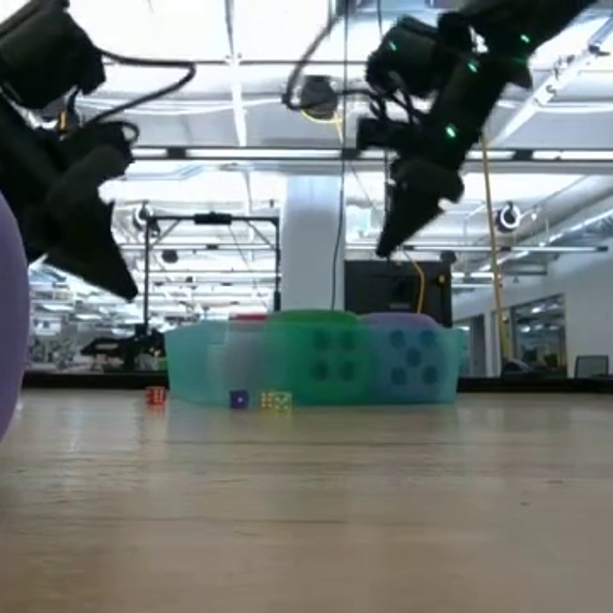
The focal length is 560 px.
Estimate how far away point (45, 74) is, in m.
0.416
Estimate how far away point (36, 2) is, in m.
0.431
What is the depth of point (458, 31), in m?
0.515
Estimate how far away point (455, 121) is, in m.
0.517
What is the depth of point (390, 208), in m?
0.541
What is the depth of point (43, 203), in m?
0.366
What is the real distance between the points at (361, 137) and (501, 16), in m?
0.155
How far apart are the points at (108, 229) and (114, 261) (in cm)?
2.6
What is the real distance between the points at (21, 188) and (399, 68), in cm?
37.4
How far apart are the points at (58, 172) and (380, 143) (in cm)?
31.4
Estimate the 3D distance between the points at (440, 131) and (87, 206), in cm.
32.8
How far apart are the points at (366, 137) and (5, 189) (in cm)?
32.5
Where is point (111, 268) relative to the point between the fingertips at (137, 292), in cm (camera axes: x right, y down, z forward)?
-1.6, -1.9, -1.9
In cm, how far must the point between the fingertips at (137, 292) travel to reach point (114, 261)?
3.3
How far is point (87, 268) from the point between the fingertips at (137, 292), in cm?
4.6
